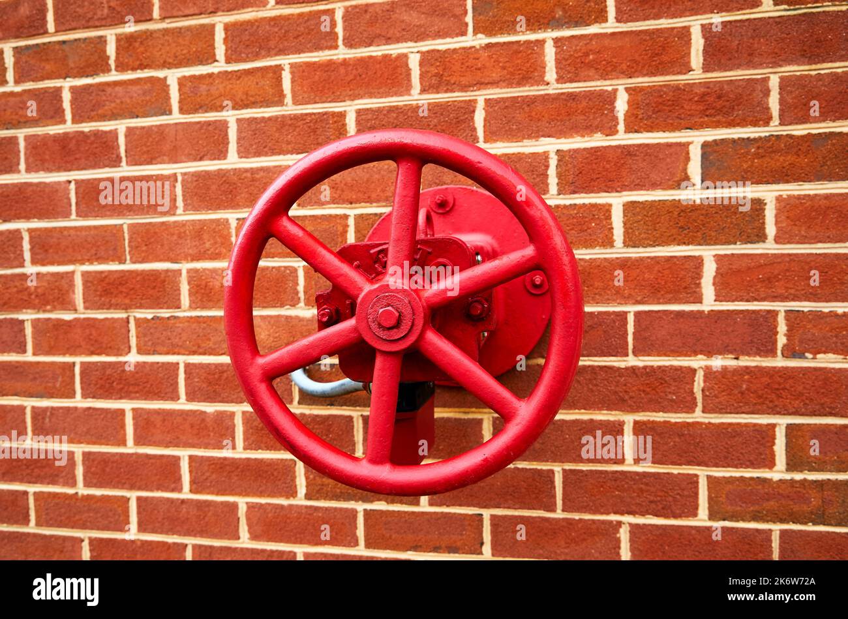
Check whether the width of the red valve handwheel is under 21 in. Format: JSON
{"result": true}
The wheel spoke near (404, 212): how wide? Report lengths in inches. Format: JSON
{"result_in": 1.2}
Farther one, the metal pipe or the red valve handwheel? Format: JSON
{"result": "metal pipe"}
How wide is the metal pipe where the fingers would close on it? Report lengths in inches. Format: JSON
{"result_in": 0.9}
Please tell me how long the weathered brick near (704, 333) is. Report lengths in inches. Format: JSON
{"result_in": 8.1}
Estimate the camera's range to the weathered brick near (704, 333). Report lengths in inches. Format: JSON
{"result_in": 44.6}
